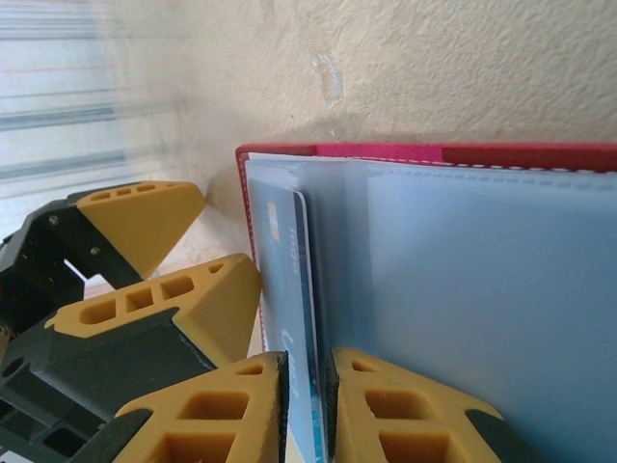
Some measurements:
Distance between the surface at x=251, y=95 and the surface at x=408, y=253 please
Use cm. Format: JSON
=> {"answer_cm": 8.8}
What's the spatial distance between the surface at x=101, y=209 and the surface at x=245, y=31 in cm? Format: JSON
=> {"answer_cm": 12.8}
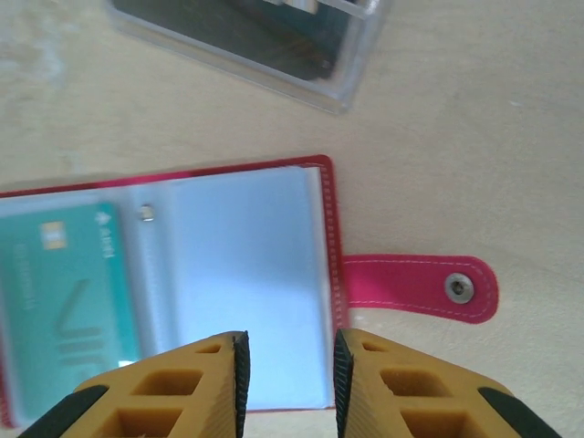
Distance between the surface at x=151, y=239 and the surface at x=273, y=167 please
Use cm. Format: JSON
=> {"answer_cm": 6.1}
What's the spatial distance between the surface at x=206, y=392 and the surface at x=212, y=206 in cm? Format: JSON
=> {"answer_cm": 9.7}
